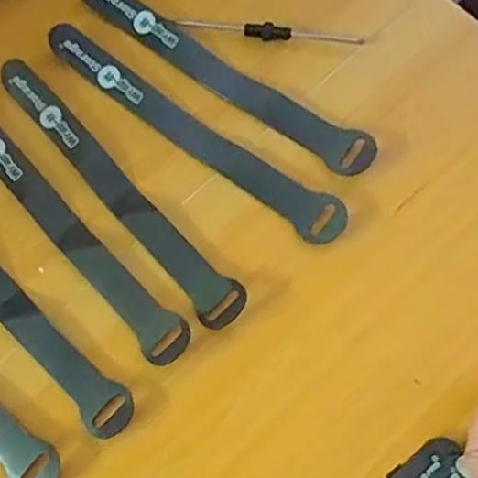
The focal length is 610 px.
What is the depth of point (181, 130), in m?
0.335
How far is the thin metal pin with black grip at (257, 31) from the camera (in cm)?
35.7
